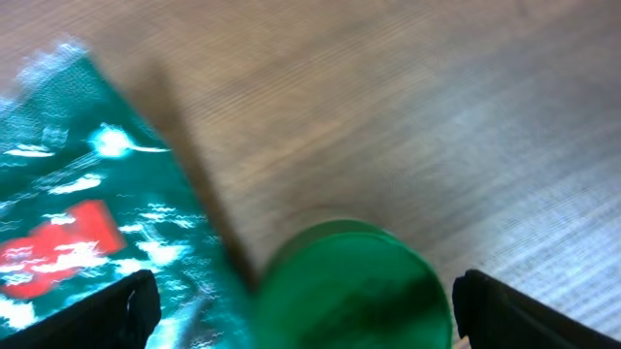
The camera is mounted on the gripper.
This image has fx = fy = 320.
Input: distance camera the spot at (x=292, y=133)
[centimetres]
Output: Its depth is about 18.3 cm.
Input: distance camera the spot at (x=343, y=39)
[centimetres]
Output: Its depth is about 18.5 cm.
Input: distance camera the spot at (x=188, y=169)
[centimetres]
Output: Its depth is about 17.9 cm.
